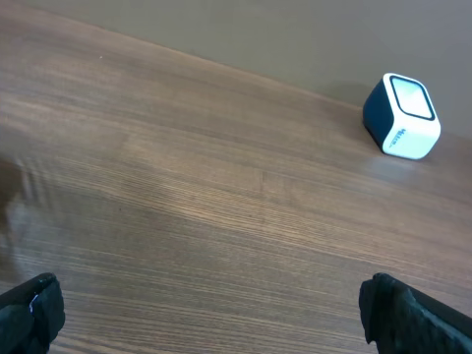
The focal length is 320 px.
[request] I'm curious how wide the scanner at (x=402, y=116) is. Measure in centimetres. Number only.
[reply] 13.2
